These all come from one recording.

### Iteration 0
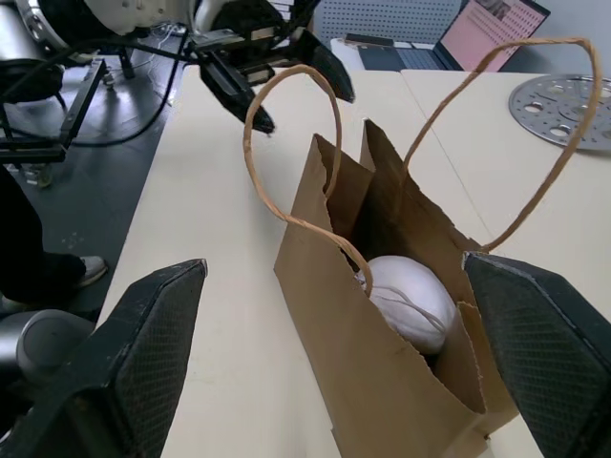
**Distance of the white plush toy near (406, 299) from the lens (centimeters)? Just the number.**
21.9

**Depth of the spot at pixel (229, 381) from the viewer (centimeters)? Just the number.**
28.2

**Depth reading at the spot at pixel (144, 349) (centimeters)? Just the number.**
6.4

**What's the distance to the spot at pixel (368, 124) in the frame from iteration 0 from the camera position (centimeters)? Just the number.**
25.1


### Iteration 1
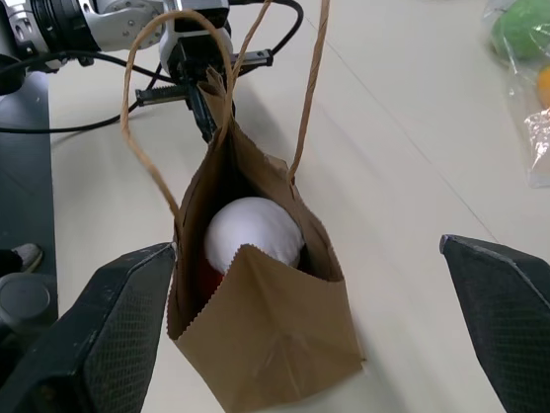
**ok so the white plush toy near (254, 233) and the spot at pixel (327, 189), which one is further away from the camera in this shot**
spot at pixel (327, 189)

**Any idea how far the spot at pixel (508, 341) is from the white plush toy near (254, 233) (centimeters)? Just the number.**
16.2

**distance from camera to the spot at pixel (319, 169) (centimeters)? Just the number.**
40.1

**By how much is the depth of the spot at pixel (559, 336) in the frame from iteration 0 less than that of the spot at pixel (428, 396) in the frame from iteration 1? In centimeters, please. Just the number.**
20.8

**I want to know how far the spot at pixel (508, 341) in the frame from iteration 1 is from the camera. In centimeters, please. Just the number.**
7.4

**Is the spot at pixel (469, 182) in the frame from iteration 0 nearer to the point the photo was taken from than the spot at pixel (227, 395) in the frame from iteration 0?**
no

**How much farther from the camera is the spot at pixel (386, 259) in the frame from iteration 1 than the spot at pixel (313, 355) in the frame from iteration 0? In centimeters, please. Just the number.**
5.8

